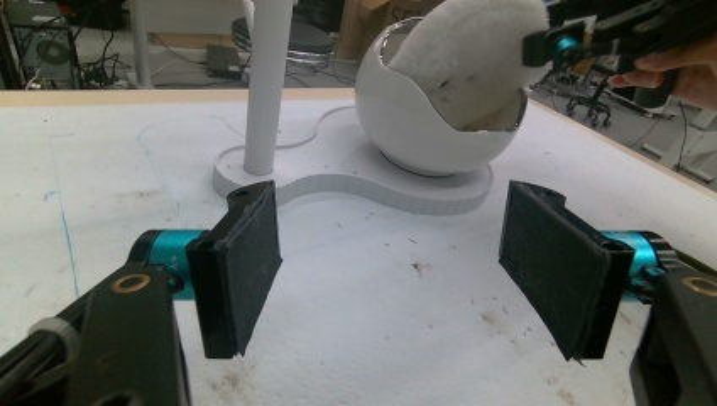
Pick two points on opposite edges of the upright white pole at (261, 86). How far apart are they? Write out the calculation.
True span: about 1.9 cm
Edge pixels: (248, 86), (280, 88)
Apparent span = sqrt((280 - 248)^2 + (88 - 86)^2) = 32 px
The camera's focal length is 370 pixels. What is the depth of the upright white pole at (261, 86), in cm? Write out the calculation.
Distance = focal length * true span / apparent span = 370 * 1.9 / 32 = 22.0 cm
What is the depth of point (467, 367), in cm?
18.6
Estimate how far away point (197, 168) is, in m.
0.26
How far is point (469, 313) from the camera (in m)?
0.21
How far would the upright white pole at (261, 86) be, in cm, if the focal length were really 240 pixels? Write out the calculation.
Distance = focal length * true span / apparent span = 240 * 1.9 / 32 = 14.2 cm
